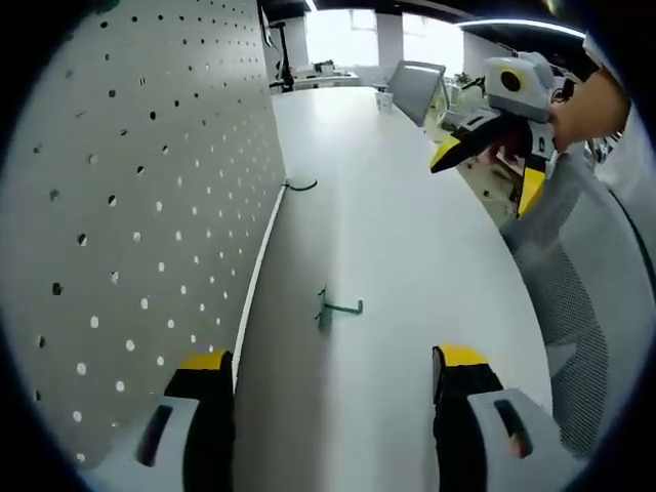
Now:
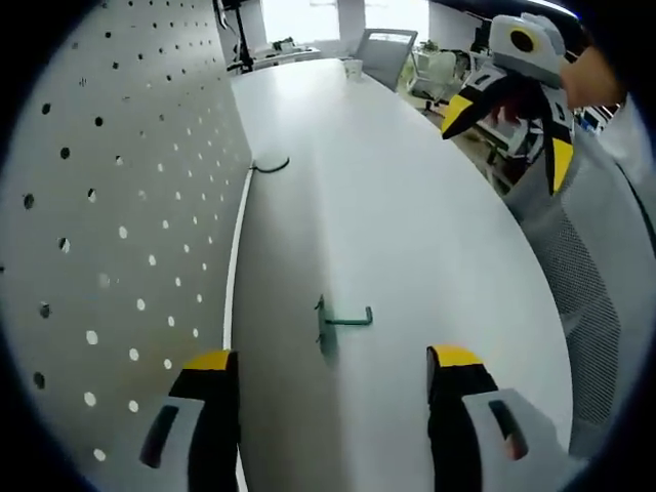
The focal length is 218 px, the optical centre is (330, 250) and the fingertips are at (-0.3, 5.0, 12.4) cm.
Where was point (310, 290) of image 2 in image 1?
[317, 281]
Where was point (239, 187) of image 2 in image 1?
[272, 199]
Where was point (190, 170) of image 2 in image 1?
[222, 171]
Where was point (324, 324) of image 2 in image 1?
[323, 306]
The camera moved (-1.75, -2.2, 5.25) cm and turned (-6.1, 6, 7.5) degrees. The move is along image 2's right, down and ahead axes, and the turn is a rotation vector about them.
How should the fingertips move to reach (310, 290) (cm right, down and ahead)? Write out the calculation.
In image 1: (317, 281)
Lens distortion: small
With the camera's turn undone = (317, 281) rotated by (6.1, -6, -7.5) degrees = (297, 261)
Shift in y = 261 - 290 = -29 px
Pixels from centre = 261 - 250 = 11 px
Depth = (focal length × move down - pixels from centre × move ahead) / shift = (218 × (-2.2) - 11 × 5.25) / (-29) = (-479.6 - 57.75) / (-29) = -537.35 / (-29) = 18.5 cm
Right of the camera = (x - centre x) × depth / focal length = (310 - 330) × 18.5 / 218 = -1.7 cm
Down from the camera = (y - centre y) × depth / focal length = (290 - 250) × 18.5 / 218 = 3.4 cm
Offset = (right, down, depth) - fingertips = (-1.7, 3.4, 18.5) - (-0.3, 5.0, 12.4) = (-1.4, -1.6, 6.1) cm
Would the fingertips close on that exact spot? no
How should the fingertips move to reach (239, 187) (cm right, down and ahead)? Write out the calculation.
In image 1: (272, 199)
Lens distortion: small
With the camera's turn undone = (272, 199) rotated by (6.1, -6, -7.5) degrees = (236, 182)
Shift in y = 182 - 187 = -5 px, too small to triangulate
Estimated depth ≈ 24.0 cm
Right of the camera ≈ -11.1 cm
Down from the camera ≈ -7.7 cm
Offset = (right, down, depth) - fingertips = (-11.1, -7.7, 24.0) - (-0.3, 5.0, 12.4) = (-10.8, -12.7, 11.6) cm
Would the fingertips close on that exact spot? no
